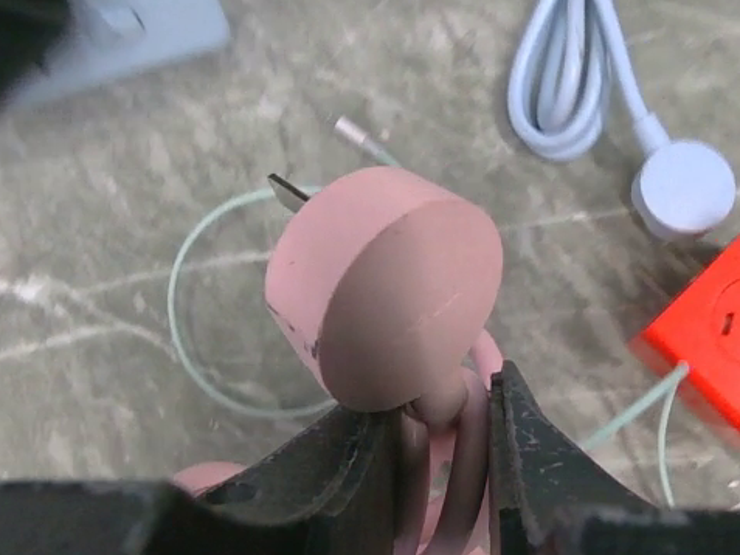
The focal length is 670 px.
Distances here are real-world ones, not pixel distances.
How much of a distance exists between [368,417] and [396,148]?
21.5cm

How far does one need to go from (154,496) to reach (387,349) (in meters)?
0.074

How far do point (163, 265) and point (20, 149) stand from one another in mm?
99

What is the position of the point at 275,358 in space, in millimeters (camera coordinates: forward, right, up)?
(306, -40, -36)

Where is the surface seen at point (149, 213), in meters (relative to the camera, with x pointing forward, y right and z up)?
(0.334, -0.101, 0.030)

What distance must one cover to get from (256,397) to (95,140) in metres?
0.150

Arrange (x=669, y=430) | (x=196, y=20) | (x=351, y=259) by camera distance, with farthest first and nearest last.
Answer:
(x=196, y=20) > (x=669, y=430) > (x=351, y=259)

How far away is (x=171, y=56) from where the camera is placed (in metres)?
0.302

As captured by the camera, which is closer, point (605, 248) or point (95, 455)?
point (605, 248)

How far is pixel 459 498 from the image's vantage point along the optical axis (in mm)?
130

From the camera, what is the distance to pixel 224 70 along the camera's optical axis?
33.6 centimetres

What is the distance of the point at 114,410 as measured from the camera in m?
0.322

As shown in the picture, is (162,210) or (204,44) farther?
(162,210)

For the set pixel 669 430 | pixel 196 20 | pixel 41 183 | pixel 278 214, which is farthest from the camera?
pixel 41 183

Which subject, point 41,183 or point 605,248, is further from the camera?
point 41,183

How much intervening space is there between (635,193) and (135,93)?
0.241m

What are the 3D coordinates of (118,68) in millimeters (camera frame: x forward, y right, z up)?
(299, -102, 86)

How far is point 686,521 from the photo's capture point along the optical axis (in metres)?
0.031

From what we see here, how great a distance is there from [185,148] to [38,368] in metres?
0.123

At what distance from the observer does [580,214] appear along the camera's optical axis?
278mm

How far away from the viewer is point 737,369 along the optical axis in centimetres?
19.7

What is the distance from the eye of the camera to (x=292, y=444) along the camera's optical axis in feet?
0.323

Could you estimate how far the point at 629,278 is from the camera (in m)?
0.269
